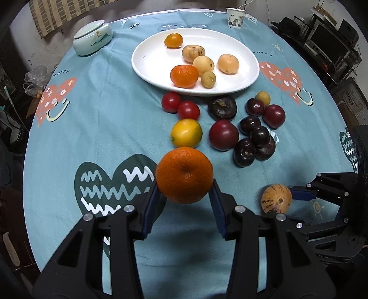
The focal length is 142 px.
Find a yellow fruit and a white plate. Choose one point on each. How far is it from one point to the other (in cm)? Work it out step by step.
Yellow fruit: at (186, 133), depth ~ 16.3 cm
White plate: at (147, 66), depth ~ 24.0 cm
Gap across the image ~ 15.9 cm
Depth gap = 24.0 - 16.3 = 7.7 cm
Distance = sqrt(gap across the image**2 + depth gap**2) = sqrt(15.9**2 + 7.7**2) = 17.7 cm
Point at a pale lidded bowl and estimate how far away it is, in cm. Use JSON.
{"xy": [92, 40], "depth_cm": 25.0}
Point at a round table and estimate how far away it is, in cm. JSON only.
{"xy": [96, 129], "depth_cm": 19.4}
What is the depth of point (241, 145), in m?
0.17
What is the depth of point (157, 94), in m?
0.22
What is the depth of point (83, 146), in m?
0.18
